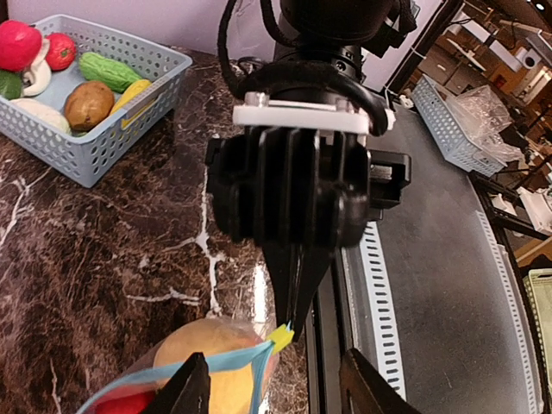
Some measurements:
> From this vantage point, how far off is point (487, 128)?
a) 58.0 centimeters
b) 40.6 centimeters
a) 58.0 centimeters
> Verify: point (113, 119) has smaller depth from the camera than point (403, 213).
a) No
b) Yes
b) Yes
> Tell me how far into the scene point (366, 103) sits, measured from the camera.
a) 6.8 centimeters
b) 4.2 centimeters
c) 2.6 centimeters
a) 6.8 centimeters
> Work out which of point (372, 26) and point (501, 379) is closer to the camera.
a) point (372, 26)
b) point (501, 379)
a) point (372, 26)
